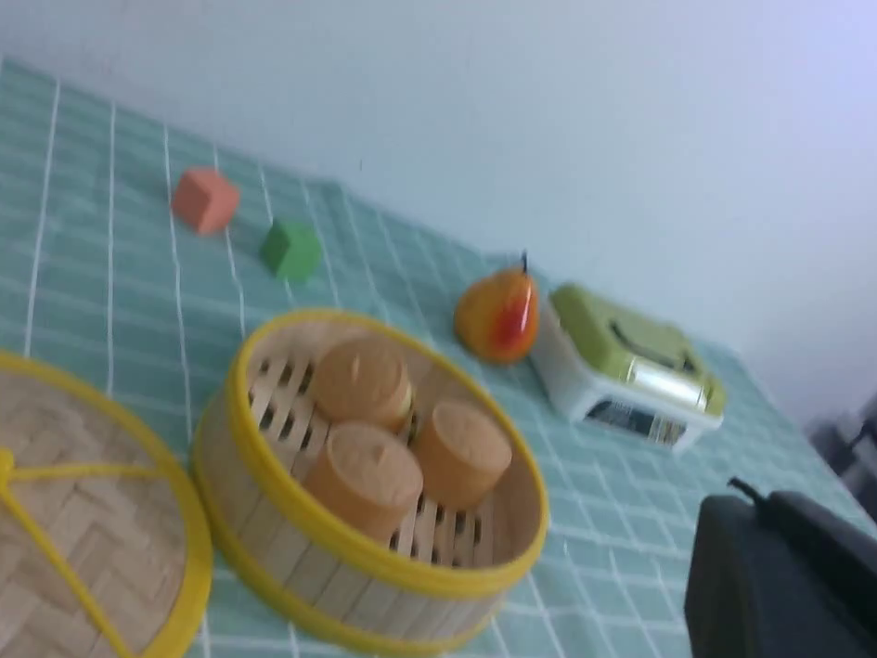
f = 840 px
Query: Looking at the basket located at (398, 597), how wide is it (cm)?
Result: Roughly 19.5 centimetres
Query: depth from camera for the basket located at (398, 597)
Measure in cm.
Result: Roughly 43.3 centimetres
